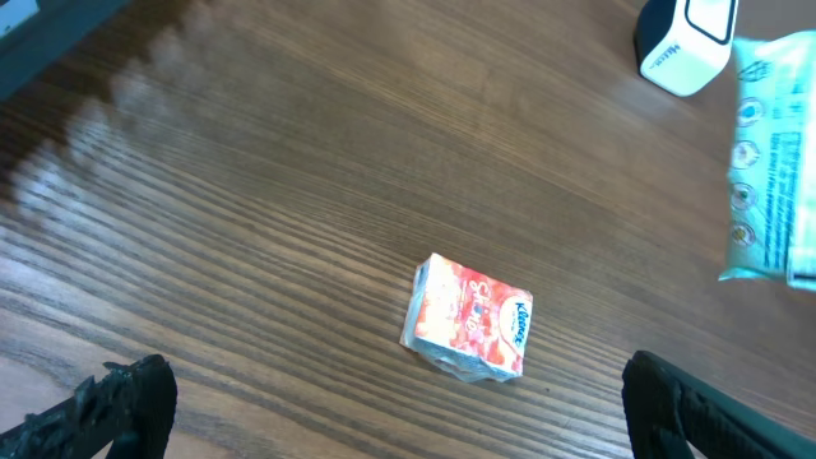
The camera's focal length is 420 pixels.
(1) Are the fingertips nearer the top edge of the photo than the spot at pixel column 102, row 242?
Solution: No.
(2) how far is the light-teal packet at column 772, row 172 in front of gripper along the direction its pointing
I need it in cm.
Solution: Around 10.0 centimetres to go.
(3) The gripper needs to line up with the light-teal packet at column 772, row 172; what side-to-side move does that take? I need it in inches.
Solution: Probably 6.2 inches right.
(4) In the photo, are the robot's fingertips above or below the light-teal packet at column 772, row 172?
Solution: The robot's fingertips appear below the light-teal packet at column 772, row 172 in the photo.
